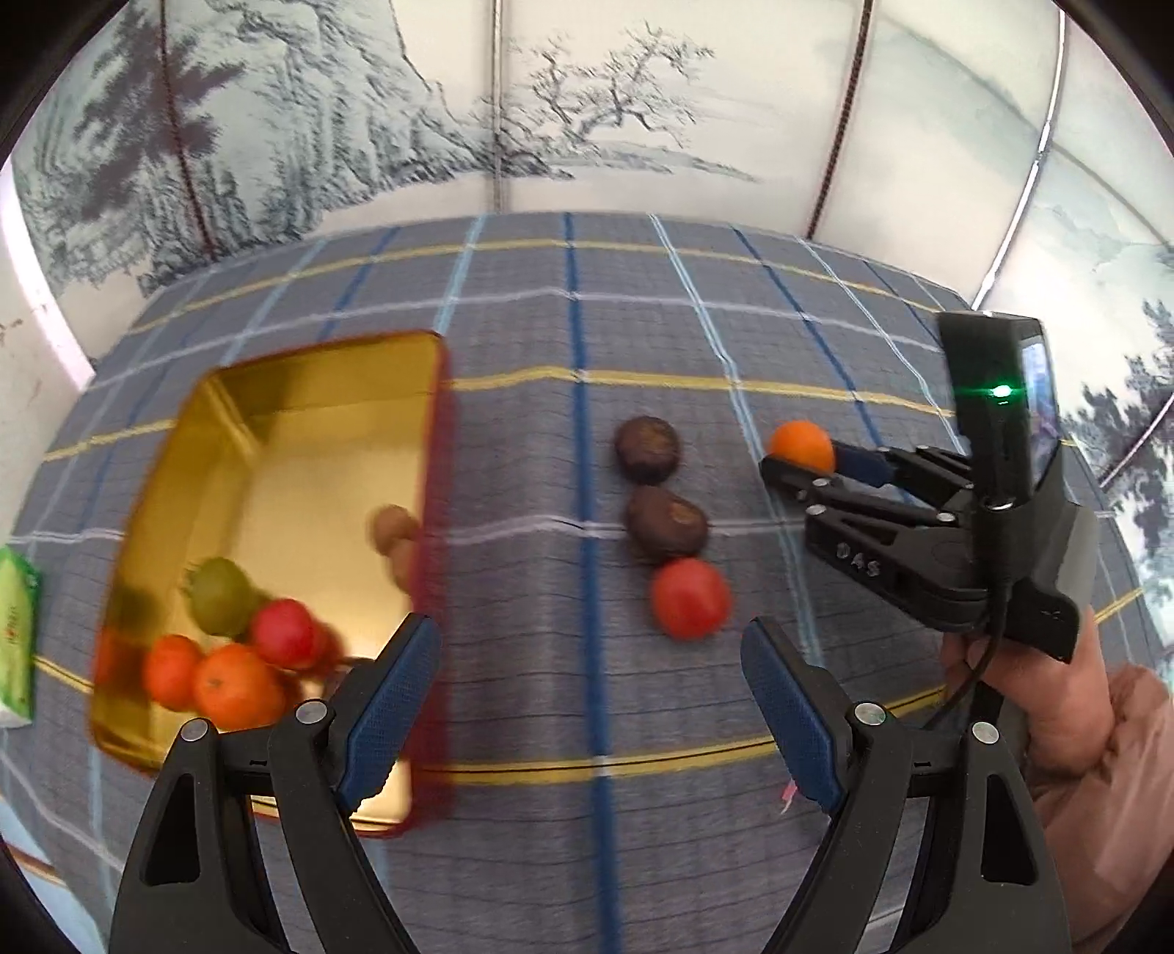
[request] Test: the red tomato seen at [690, 594] width greater than 2 cm? Format: JSON
[reply] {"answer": true}
[request] Out of the red tomato seen at [690, 594] and the orange seen at [800, 442], which is closer in? Format: JSON
[reply] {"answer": "red tomato"}
[request] What distance separates the green fruit seen at [221, 597] from the camera in centimetres? Roughly is fine. Format: JSON
[reply] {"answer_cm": 15}
